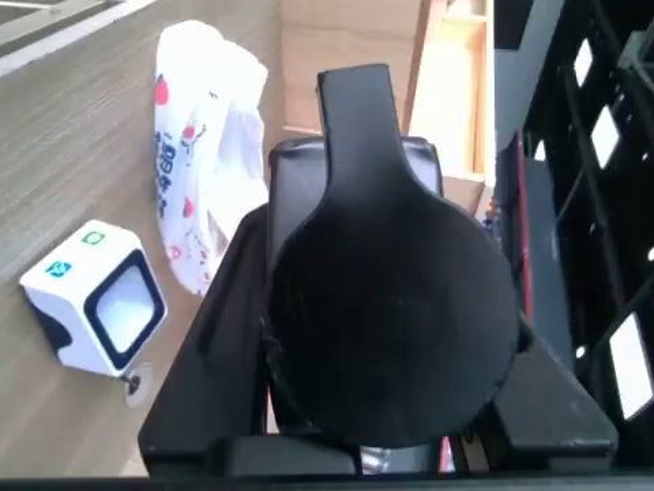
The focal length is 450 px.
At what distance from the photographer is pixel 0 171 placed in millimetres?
307

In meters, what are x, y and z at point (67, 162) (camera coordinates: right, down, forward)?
(-0.220, -0.070, 0.366)

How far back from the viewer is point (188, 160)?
457 millimetres

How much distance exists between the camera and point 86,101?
0.371 meters

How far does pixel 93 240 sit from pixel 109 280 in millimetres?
40

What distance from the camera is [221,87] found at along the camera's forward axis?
17.45 inches

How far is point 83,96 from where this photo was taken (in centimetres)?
36.8

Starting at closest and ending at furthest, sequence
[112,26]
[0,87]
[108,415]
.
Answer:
[0,87]
[112,26]
[108,415]

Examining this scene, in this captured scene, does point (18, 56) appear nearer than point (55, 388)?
Yes

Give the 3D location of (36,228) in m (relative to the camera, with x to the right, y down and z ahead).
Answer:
(-0.236, -0.014, 0.349)

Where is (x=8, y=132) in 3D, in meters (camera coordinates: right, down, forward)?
(-0.227, -0.081, 0.306)

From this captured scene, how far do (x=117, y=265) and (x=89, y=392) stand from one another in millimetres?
183

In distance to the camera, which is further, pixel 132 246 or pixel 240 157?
pixel 240 157

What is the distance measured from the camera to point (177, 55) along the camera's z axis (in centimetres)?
43.7

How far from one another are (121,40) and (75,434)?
1.317ft

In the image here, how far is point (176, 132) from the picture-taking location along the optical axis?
455 mm

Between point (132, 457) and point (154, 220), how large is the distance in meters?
0.318

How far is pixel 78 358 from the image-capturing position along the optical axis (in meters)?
0.396

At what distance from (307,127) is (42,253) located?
0.625 m

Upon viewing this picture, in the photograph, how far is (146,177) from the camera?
19.11 inches

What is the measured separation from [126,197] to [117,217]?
2.3cm

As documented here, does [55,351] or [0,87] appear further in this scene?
[55,351]

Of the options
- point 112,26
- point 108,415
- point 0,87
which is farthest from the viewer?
point 108,415
